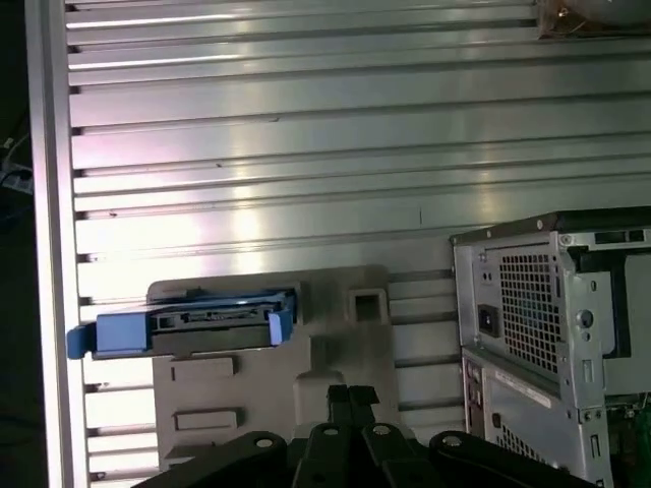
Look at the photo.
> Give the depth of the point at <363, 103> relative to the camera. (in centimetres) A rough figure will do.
38
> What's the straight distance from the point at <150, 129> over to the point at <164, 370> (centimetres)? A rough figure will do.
22
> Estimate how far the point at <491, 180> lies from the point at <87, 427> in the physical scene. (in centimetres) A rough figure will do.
44
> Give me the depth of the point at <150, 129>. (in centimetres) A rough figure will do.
38
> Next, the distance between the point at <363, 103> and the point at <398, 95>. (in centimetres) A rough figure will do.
3
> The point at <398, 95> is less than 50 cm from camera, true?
yes
